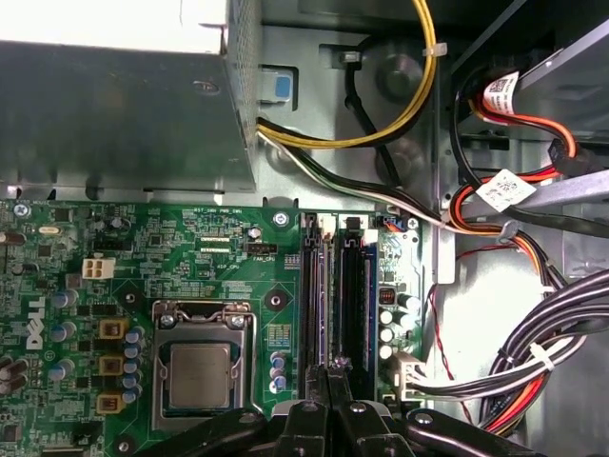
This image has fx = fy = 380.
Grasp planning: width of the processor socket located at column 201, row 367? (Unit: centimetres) 3.1
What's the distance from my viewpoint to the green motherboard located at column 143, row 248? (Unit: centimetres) 19.6
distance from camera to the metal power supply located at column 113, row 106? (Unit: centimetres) 8.6
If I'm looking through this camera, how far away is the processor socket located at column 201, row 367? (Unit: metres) 0.190
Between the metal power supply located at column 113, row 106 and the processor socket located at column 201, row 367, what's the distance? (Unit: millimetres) 142
